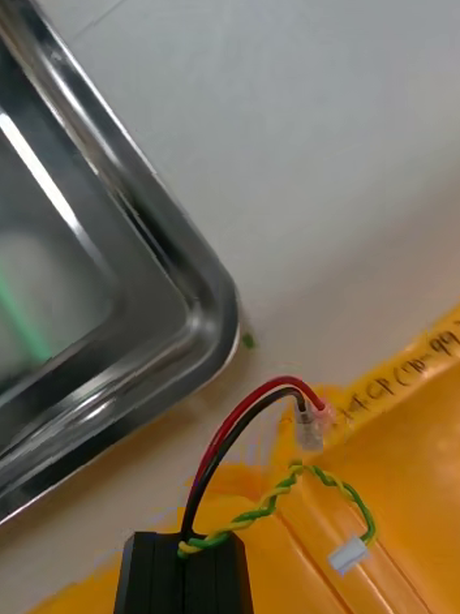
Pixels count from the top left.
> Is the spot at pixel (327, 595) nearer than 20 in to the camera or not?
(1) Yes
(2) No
(1) Yes
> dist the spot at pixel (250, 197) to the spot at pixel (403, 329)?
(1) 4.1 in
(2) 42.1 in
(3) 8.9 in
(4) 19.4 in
(1) 4.1 in
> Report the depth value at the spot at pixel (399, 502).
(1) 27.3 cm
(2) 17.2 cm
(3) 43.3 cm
(1) 27.3 cm
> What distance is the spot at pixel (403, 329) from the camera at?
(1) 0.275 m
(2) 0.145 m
(1) 0.275 m
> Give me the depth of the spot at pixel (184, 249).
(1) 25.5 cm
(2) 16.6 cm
(1) 25.5 cm
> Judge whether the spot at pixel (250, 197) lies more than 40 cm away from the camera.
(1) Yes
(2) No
(2) No
